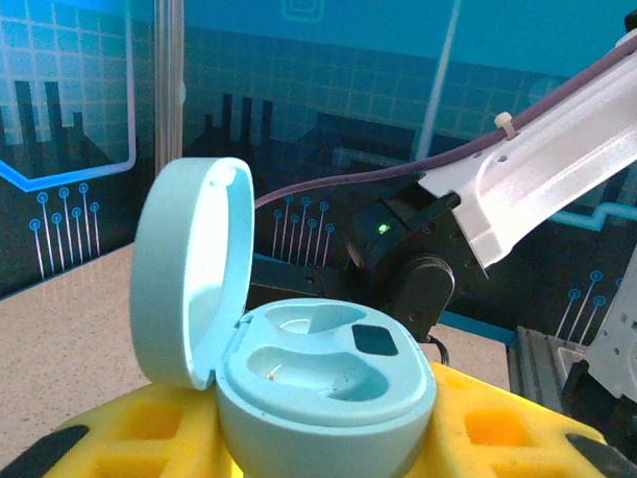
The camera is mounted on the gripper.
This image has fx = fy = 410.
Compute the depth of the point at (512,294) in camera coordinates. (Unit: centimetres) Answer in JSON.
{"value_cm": 68.4}

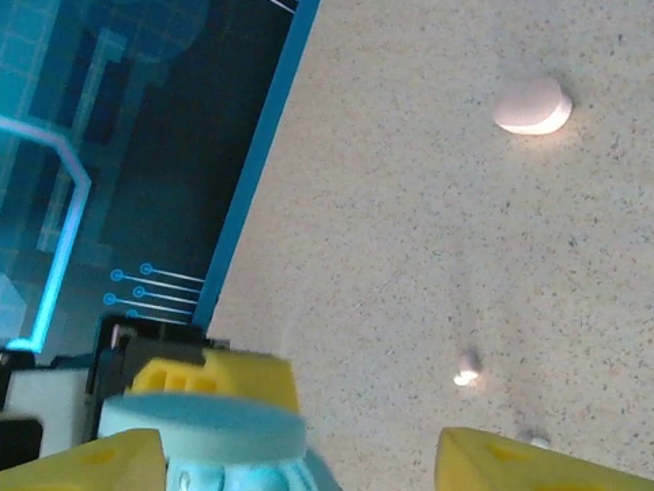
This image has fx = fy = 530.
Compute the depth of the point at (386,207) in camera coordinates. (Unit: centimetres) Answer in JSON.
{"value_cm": 54.6}

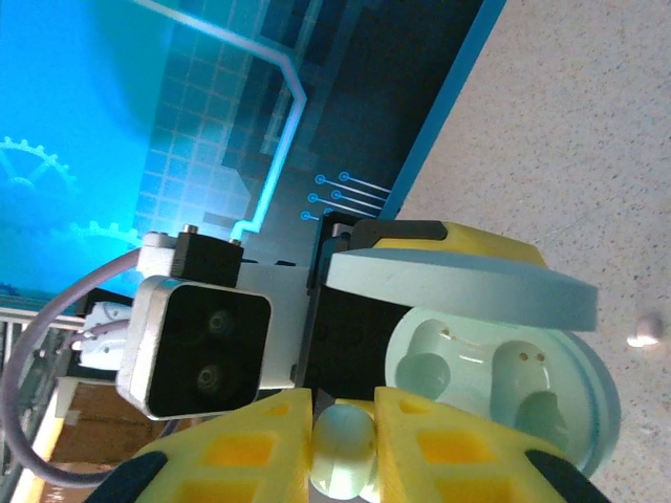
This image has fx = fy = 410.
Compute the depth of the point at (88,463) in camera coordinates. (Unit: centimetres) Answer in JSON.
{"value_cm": 162.9}

